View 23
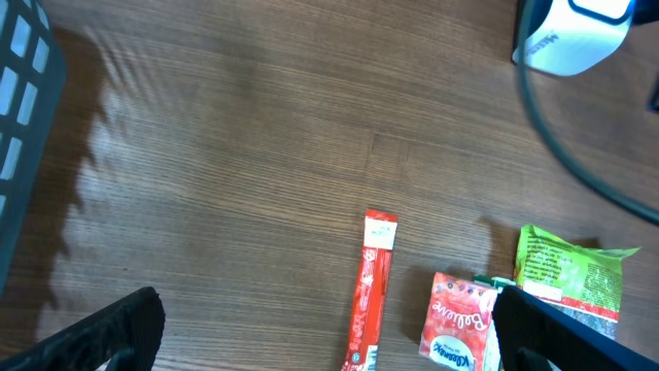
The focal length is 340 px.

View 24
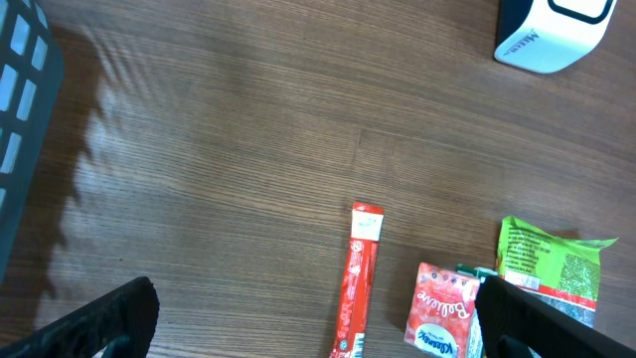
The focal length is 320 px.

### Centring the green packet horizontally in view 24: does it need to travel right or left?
left

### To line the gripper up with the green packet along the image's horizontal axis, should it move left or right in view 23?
right

